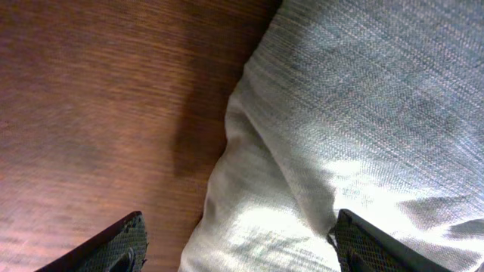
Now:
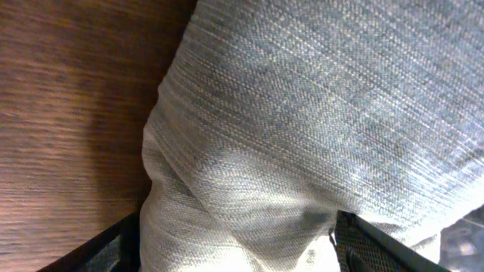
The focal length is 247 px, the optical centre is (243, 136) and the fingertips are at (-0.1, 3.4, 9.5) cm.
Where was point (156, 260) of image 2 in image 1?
[230, 195]
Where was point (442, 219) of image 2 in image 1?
out of view
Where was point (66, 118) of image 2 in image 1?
[178, 87]
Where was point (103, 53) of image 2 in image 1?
[207, 40]
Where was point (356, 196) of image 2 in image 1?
[407, 166]
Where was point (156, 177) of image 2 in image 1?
[235, 133]
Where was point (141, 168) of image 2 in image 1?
[220, 131]
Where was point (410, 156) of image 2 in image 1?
[459, 132]
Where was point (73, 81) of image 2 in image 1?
[186, 60]
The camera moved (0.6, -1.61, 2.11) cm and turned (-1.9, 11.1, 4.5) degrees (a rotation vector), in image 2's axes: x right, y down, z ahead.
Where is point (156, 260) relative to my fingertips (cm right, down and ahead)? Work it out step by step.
Match in image 1: (230, 195)
Lens distortion: small
Without the rotation = (230, 195) rotated by (1.9, -11.1, -4.5) degrees = (186, 191)
Parallax in y = 191 - 260 = -69 px
Pixels from centre = 191 - 136 = 55 px
Depth = (focal length * move down - pixels from centre * move ahead) / parallax = (247 * (-1.61) - 55 * 2.11) / (-69) = (-397.67 - 116.05) / (-69) = -513.72 / (-69) = 7.4 cm
Right of the camera = (x - centre x) * depth / focal length = (156 - 243) * 7.4 / 247 = -2.6 cm
Down from the camera = (y - centre y) * depth / focal length = (260 - 136) * 7.4 / 247 = 3.7 cm
Offset = (right, down, depth) - fingertips = (-2.6, 3.7, 7.4) - (-0.1, 3.4, 9.5) = (-2.5, 0.3, -2.1) cm
Between the fingers? maybe
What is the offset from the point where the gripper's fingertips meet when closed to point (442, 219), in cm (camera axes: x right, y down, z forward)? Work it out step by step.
Match in image 1: out of view, so can't triangulate
Depth by eye ~ 9.2 cm
Right of the camera ~ 7.6 cm
Down from the camera ~ 3.1 cm
Offset = (right, down, depth) - fingertips = (7.6, 3.1, 9.2) - (-0.1, 3.4, 9.5) = (7.7, -0.3, -0.3) cm
Between the fingers? no
